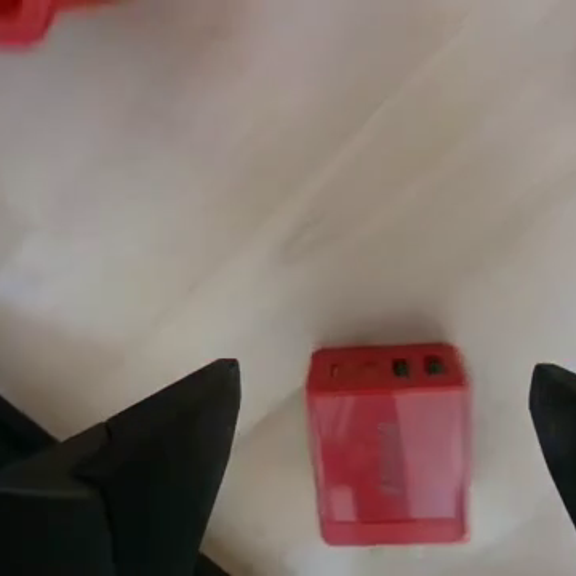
What is the Euclidean distance from the gripper fingertips to the red block at (388, 391) (cm)? Answer in a sentence.
=> The distance separating the red block at (388, 391) from the fingertips is 3.3 cm.
